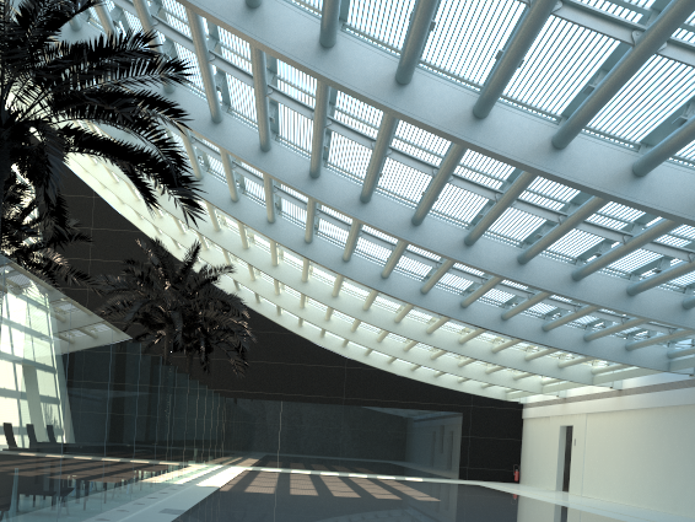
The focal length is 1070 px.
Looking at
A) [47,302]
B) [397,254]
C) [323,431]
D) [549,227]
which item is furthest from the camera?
[323,431]

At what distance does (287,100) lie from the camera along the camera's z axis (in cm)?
1585

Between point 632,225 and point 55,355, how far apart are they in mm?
8631

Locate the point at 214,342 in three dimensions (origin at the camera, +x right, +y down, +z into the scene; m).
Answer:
(-4.93, 2.98, 39.49)

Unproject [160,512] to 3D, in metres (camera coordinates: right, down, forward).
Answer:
(-2.83, 3.78, 15.71)

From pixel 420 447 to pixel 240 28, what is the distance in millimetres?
30570

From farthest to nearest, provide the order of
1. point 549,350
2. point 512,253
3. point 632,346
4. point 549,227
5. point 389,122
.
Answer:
point 549,350, point 632,346, point 512,253, point 549,227, point 389,122

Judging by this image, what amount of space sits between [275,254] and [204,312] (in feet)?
13.0

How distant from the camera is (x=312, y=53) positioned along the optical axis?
12683 mm

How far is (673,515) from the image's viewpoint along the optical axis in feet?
82.7

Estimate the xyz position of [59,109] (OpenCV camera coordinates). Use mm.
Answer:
(-3258, -1688, 12333)

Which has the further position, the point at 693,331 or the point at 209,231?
the point at 209,231

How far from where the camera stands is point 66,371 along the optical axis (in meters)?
11.9

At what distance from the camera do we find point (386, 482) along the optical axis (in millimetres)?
35771

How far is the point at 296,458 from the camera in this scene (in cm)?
4100

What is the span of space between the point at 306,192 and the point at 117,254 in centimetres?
2609

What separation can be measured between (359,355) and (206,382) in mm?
6202

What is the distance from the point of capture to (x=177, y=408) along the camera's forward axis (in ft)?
78.0

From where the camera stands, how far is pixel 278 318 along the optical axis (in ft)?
140

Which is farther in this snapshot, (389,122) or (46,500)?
(389,122)

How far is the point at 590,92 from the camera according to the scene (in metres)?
11.4

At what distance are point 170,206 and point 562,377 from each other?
12.1 metres

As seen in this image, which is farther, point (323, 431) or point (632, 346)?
point (323, 431)
